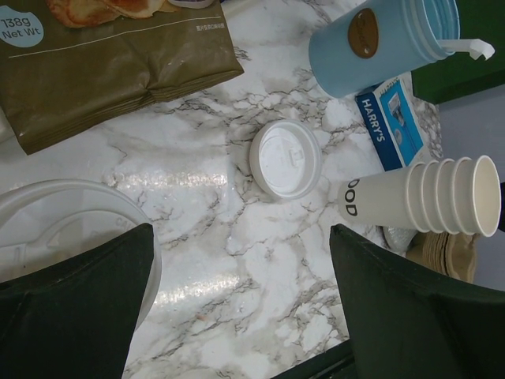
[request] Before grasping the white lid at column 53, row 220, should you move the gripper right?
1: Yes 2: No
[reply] 2
